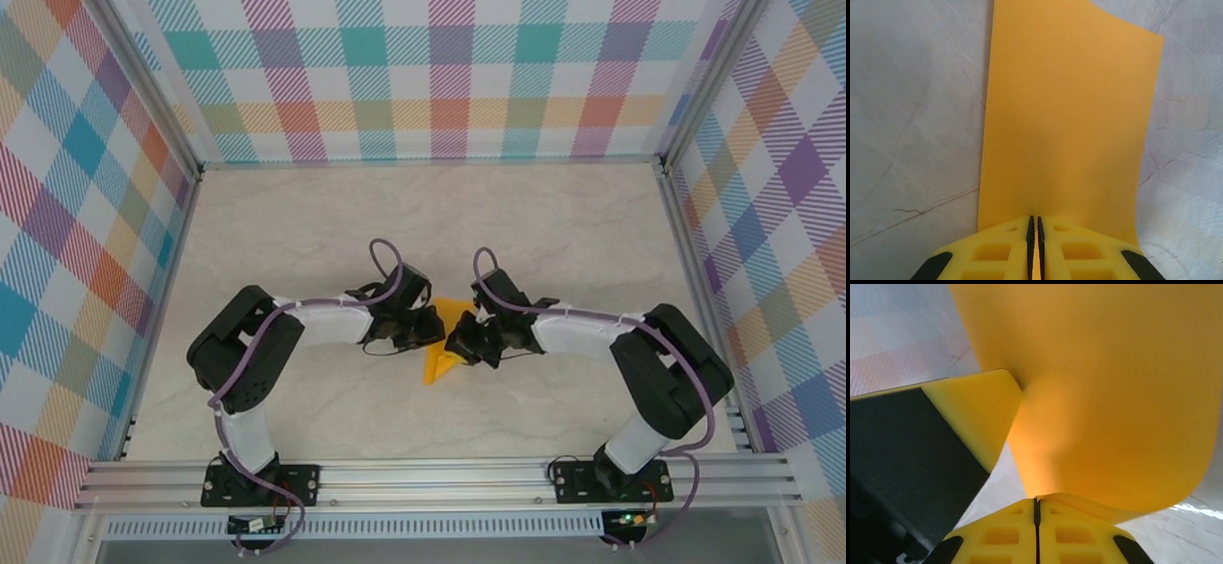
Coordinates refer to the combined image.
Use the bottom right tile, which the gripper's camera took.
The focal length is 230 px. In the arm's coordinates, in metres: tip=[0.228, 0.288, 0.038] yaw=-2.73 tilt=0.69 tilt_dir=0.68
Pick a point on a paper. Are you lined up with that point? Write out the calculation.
Paper: pixel (1111, 390)
Where the gripper would land if lowered straight down: (1064, 480)
Error right in the image ~ 0.012 m
Error up in the image ~ 0.047 m
Image right, in the arm's axes = (cos(yaw), sin(yaw)) = (cos(-2.73), sin(-2.73)) = (-0.916, -0.400)
Image up, in the arm's axes = (-sin(yaw), cos(yaw)) = (0.400, -0.916)
Move = error right * image right + error up * image up = 0.012 * (-0.916, -0.400) + 0.047 * (0.400, -0.916) = (0.008, -0.048) m
Target = tip + move = (0.228, 0.288) + (0.008, -0.048) = (0.236, 0.240) m
Distance to move = sqrt(0.008**2 + (-0.048)**2) = 0.049 m
Lined up (within 0.02 m)? 0.049 >= 0.02, so no
